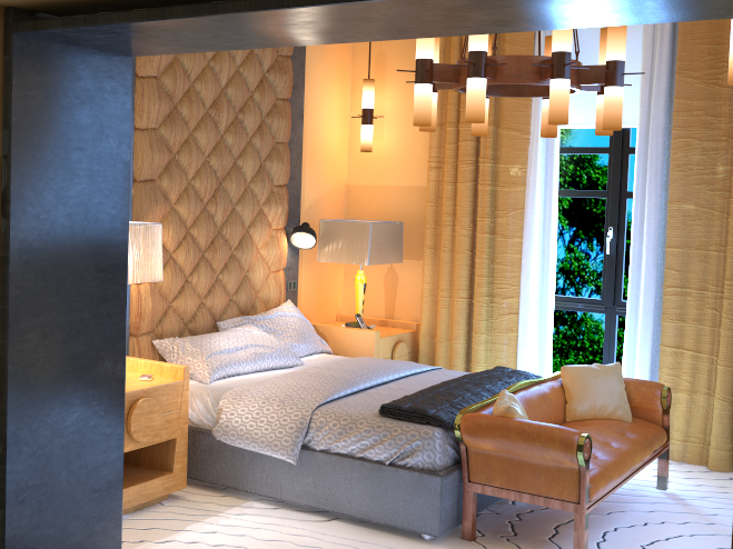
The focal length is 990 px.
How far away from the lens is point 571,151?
6.95 m

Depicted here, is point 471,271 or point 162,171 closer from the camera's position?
point 162,171

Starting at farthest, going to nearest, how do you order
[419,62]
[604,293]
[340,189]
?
[340,189] > [604,293] > [419,62]

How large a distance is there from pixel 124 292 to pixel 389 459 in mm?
1570

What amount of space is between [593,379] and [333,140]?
9.27 ft

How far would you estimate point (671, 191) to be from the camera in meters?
6.24

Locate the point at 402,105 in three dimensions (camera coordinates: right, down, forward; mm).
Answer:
(263, -1259, 7314)

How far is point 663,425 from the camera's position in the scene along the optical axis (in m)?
5.63

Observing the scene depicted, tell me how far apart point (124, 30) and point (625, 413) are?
11.9 ft

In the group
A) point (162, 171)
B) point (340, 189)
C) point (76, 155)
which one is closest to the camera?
point (76, 155)

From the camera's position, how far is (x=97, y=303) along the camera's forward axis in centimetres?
370

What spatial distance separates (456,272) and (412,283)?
0.53m

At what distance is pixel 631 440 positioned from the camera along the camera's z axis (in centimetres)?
519

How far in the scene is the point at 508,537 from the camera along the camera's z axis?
4738mm

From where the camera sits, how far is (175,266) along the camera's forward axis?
19.0 feet

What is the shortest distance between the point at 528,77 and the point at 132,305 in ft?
8.34

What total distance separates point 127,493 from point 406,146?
359cm

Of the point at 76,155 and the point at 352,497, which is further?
the point at 352,497

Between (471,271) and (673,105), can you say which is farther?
(471,271)

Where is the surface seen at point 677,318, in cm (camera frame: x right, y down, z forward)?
(194, 27, 626)

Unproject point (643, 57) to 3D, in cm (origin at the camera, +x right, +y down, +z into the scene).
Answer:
(176, -138, 633)

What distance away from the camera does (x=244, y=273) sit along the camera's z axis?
6.40 meters

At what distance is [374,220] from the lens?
7.22 meters
